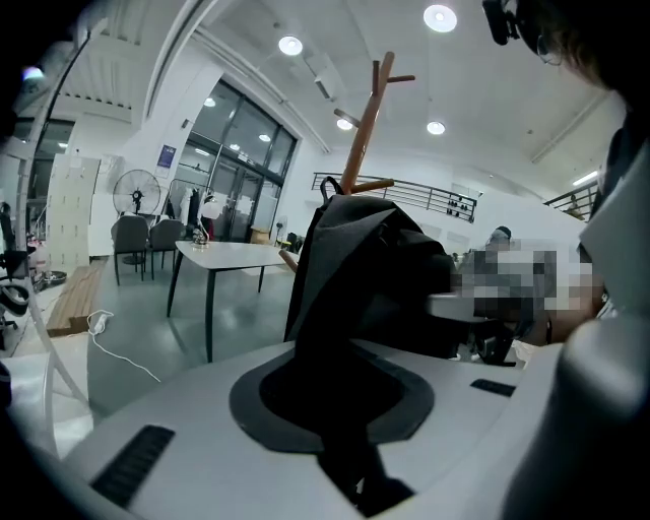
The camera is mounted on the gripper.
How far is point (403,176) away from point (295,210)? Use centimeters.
That's roughly 403.1 centimeters.
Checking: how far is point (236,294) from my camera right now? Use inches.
76.1 inches, roughly.
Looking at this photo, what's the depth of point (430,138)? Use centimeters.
Close to 353.6 centimeters.
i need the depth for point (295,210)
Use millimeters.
5523 millimeters.
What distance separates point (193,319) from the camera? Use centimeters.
Roughly 118.0 centimeters from the viewpoint.
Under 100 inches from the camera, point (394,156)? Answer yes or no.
No
